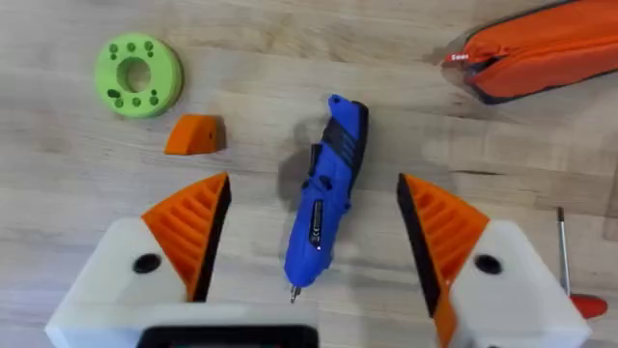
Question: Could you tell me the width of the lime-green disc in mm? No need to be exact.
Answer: 89

